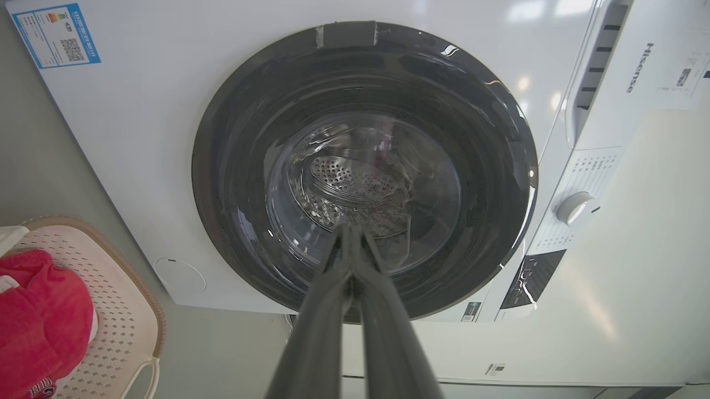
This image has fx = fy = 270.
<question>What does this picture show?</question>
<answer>A white Hisense front-loading washing machine appears turned on its side in the view, with a grey gripper in front of it and a pale basket holding red fabric at the lower left.</answer>
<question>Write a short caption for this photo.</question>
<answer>A gripper faces the round door of a white washing machine, with a laundry basket nearby.</answer>
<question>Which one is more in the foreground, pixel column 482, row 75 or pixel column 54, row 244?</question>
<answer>Pixel column 482, row 75.</answer>
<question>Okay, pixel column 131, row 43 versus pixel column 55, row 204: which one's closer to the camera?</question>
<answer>Pixel column 131, row 43.</answer>
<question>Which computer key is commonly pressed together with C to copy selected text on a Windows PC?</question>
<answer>The Ctrl key</answer>
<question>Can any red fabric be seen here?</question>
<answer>Yes, there is red fabric at the lower left.</answer>
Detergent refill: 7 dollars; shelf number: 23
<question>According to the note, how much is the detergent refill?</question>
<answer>The detergent refill costs 7 dollars.</answer>
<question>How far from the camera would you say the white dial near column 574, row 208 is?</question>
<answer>13.8 inches.</answer>
